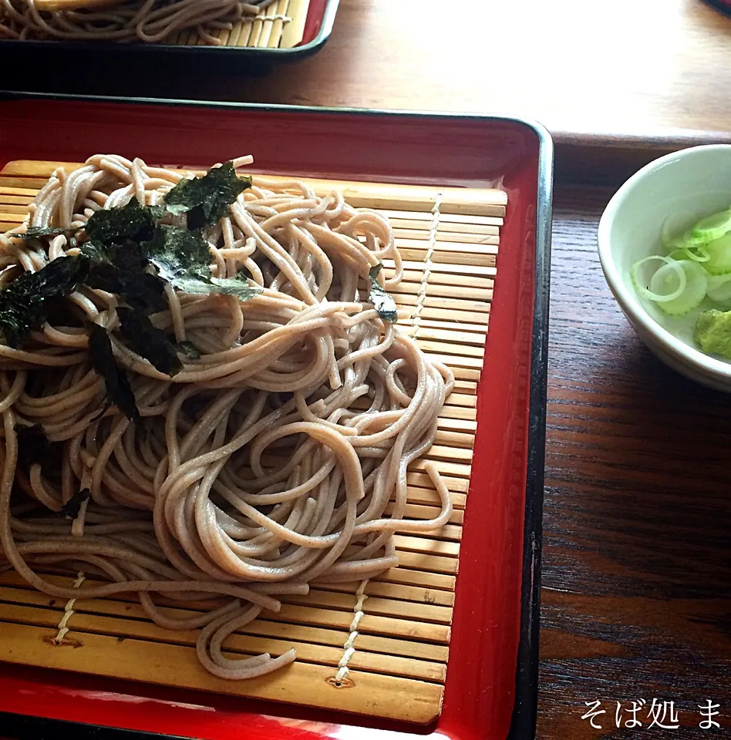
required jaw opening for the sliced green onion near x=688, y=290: 2.1 centimeters.
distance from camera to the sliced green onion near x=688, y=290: 38.0 centimeters.
